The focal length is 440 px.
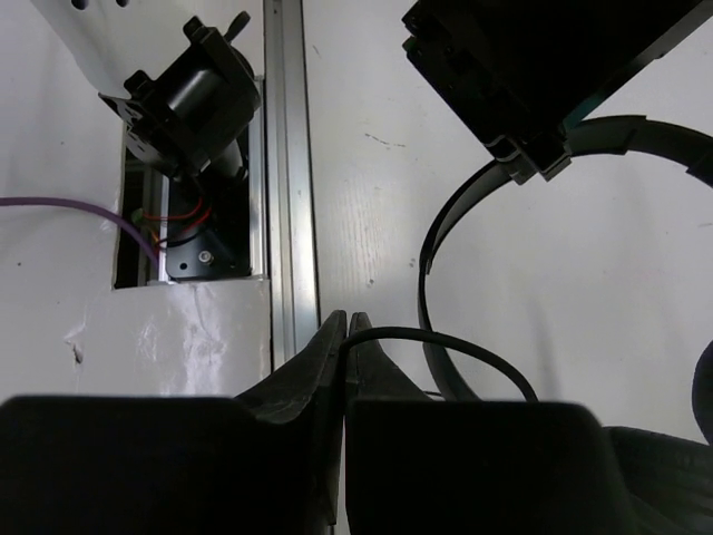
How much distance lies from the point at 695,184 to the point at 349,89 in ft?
1.179

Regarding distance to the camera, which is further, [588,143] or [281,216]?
[281,216]

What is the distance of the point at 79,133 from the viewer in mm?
396

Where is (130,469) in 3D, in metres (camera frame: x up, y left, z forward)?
(-0.014, 0.016, 0.030)

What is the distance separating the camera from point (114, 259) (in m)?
0.366

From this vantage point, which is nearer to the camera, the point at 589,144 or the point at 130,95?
the point at 589,144

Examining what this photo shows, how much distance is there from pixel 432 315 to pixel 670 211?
0.262 meters

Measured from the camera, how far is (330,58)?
44.1 centimetres

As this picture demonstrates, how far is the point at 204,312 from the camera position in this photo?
1.171ft

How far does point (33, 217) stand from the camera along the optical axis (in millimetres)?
372

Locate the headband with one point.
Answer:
[432, 251]

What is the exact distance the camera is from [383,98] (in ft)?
1.418

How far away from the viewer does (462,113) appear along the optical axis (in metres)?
0.139

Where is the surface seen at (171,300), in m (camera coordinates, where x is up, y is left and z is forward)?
(-0.030, 0.161, 0.358)

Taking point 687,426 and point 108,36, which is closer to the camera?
point 108,36

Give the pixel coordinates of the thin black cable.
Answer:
[451,344]

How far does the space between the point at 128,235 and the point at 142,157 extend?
0.329 ft

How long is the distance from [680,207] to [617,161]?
75 millimetres

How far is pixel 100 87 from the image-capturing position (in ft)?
0.826
